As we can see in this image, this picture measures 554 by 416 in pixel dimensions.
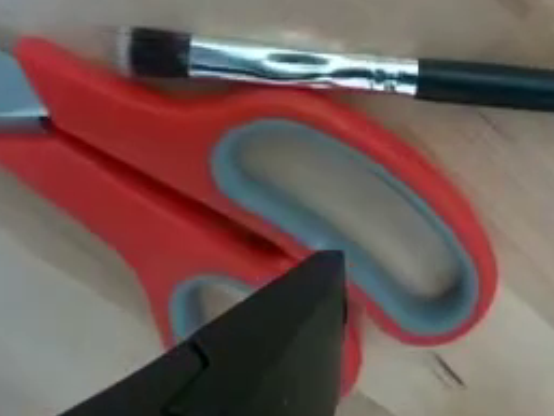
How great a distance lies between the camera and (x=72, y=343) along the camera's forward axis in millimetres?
169

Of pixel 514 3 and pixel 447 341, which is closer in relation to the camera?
pixel 514 3

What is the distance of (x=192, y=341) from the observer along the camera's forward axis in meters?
0.080

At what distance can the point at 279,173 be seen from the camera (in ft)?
0.469

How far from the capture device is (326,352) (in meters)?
0.093

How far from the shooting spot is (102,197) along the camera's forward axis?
0.143 meters

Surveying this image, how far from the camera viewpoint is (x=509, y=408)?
16.6 centimetres

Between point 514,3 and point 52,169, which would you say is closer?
point 514,3

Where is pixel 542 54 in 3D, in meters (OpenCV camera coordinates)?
(0.050, -0.029, 0.125)

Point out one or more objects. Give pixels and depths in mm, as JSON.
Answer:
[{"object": "thin paintbrush", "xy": [479, 76], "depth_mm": 124}, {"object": "red scissors", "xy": [231, 205], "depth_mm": 141}]

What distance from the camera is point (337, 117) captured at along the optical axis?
0.131 metres

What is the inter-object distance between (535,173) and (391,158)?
0.101ft

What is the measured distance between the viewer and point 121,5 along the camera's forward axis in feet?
0.432

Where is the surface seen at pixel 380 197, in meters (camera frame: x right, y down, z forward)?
(0.021, -0.002, 0.143)

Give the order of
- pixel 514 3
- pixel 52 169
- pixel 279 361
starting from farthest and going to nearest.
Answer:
1. pixel 52 169
2. pixel 514 3
3. pixel 279 361

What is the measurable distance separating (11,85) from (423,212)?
79 mm

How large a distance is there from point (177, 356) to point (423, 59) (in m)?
0.077
